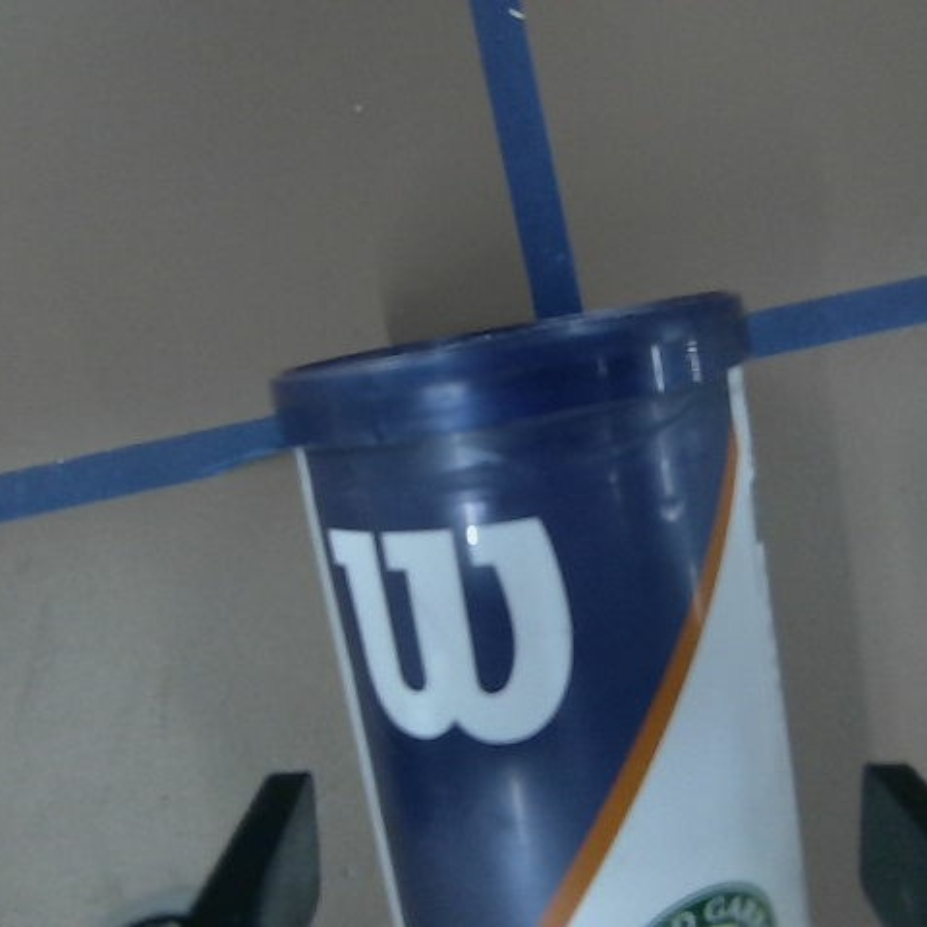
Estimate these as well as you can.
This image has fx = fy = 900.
How far the fingers are from the tennis ball bucket at [532, 638]?
(1) 43 millimetres
(2) 25 millimetres
=> (1)
